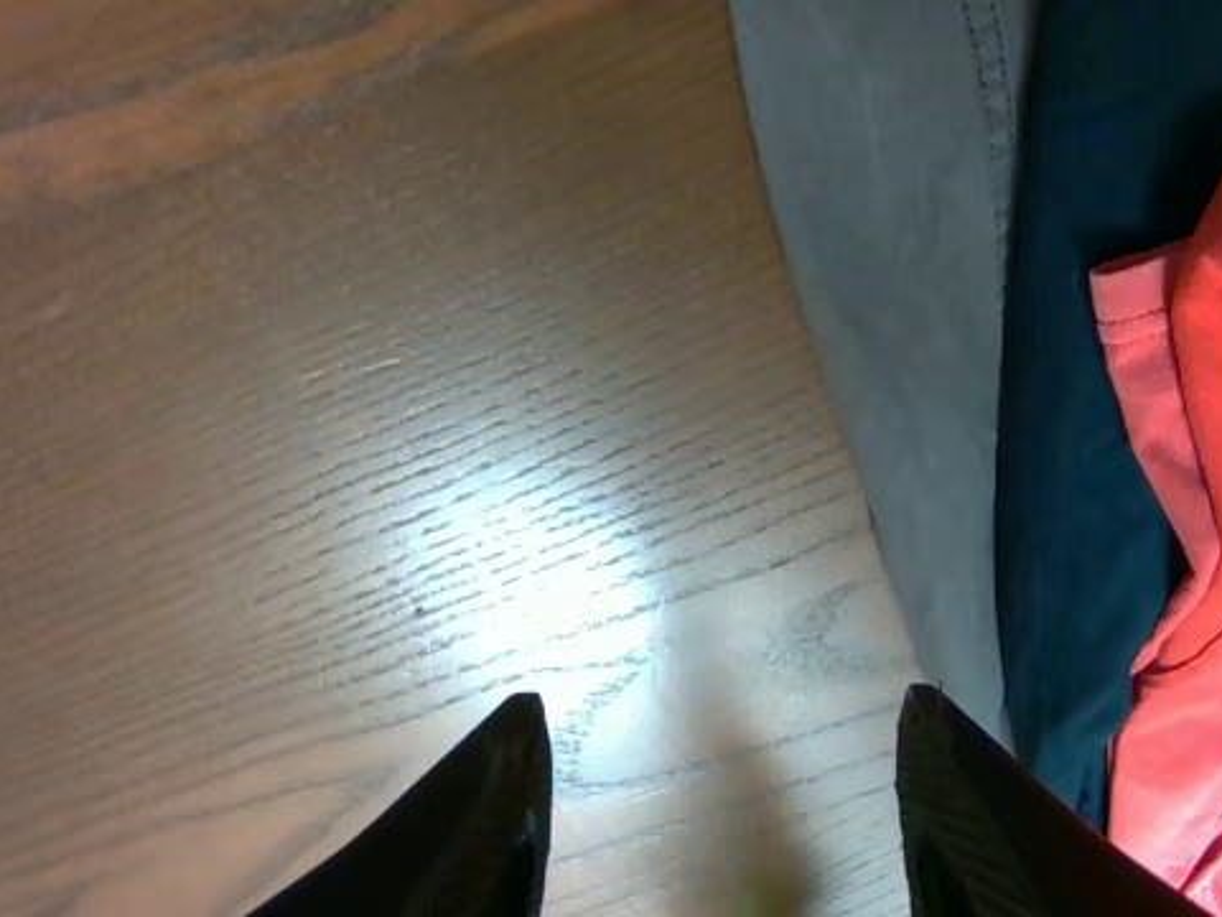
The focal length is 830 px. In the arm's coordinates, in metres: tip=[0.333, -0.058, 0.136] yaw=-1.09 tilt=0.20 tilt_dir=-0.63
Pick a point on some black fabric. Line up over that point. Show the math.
Black fabric: at (1159, 72)
Spot straight below the gripper: (627, 404)
Gap right in the image: about 0.119 m
Gap up in the image: about 0.085 m
Image right, in the arm's axes = (cos(yaw), sin(yaw)) = (cos(-1.09), sin(-1.09)) = (0.462, -0.887)
Image up, in the arm's axes = (-sin(yaw), cos(yaw)) = (0.887, 0.462)
Move = gap right * image right + gap up * image up = 0.119 * (0.462, -0.887) + 0.085 * (0.887, 0.462) = (0.130, -0.066) m
Target = tip + move = (0.333, -0.058) + (0.130, -0.066) = (0.463, -0.124) m
Length of the move = sqrt(0.130^2 + (-0.066)^2) = 0.146 m
Lined up to begin with (within 0.02 m)? 0.146 >= 0.02, so no
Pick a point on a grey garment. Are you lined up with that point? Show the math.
Grey garment: at (882, 77)
Spot straight below the gripper: (627, 404)
Gap right in the image: about 0.063 m
Gap up in the image: about 0.084 m
Image right, in the arm's axes = (cos(yaw), sin(yaw)) = (cos(-1.09), sin(-1.09)) = (0.462, -0.887)
Image up, in the arm's axes = (-sin(yaw), cos(yaw)) = (0.887, 0.462)
Move = gap right * image right + gap up * image up = 0.063 * (0.462, -0.887) + 0.084 * (0.887, 0.462) = (0.104, -0.017) m
Target = tip + move = (0.333, -0.058) + (0.104, -0.017) = (0.437, -0.075) m
Length of the move = sqrt(0.104^2 + (-0.017)^2) = 0.105 m
Lined up (within 0.02 m)? 0.105 >= 0.02, so no
